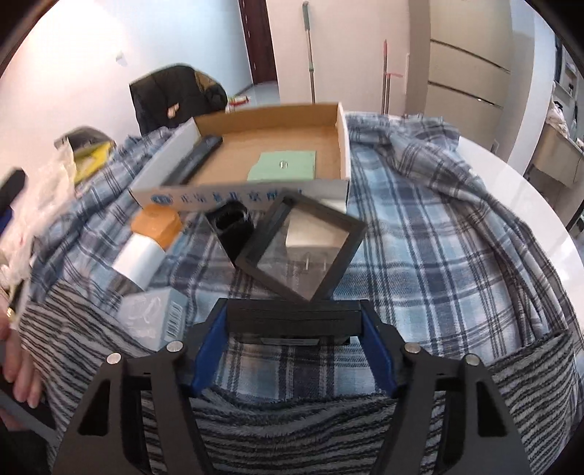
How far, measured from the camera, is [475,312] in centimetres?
12.7

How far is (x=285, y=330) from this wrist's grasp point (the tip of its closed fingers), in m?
0.025

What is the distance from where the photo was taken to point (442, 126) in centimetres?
25.3

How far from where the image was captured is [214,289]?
165 millimetres

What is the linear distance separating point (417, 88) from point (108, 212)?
1.522 metres

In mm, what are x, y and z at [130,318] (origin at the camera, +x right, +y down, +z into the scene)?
(-120, 55, 130)

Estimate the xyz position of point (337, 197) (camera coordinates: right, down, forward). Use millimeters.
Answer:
(39, -39, 181)

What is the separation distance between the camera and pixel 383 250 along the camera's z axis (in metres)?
0.172

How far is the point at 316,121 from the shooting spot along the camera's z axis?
29.5 centimetres

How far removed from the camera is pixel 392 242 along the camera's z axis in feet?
0.575

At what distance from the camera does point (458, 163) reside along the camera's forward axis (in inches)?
8.33

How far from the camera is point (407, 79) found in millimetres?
1083

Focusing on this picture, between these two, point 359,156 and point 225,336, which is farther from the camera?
point 359,156

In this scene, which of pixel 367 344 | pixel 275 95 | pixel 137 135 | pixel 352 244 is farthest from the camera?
pixel 275 95

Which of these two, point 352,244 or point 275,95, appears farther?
point 275,95

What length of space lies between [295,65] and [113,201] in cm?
155.1

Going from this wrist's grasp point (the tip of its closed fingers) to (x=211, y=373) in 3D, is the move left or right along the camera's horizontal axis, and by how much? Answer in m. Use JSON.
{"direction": "left", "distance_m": 0.032}

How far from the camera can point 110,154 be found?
14.63 inches

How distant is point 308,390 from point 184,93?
1.572 metres

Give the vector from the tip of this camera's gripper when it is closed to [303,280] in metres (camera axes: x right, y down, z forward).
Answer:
(0.008, -0.012, 0.023)

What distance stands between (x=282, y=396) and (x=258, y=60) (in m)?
4.638

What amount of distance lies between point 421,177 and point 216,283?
0.238 metres

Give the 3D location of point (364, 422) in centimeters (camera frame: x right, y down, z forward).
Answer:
(3.8, 9.1, 8.3)

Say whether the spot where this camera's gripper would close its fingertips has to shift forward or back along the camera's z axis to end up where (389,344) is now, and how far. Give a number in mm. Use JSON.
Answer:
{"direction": "back", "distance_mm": 55}

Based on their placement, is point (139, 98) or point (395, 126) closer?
point (395, 126)

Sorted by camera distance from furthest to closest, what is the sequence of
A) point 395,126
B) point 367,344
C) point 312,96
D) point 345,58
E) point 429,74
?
point 312,96 > point 345,58 > point 429,74 > point 395,126 > point 367,344

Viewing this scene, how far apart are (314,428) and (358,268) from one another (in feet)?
0.386
